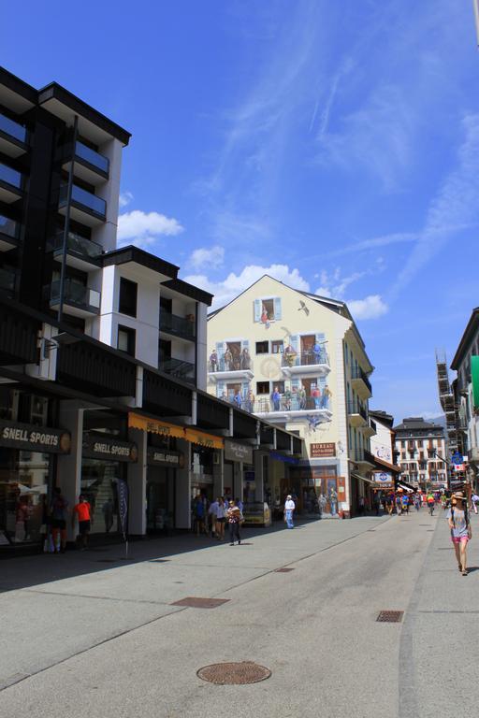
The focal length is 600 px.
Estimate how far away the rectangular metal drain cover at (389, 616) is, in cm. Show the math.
Opposite edges: (377, 616), (402, 617)
True span ≈ 35.7 cm
Span in pixels = √((402 − 377)² + (617 − 616)²) = 25 px
Depth = focal length × true span ÷ span in pixels = 600 × 35.7 ÷ 25 = 856.8 cm
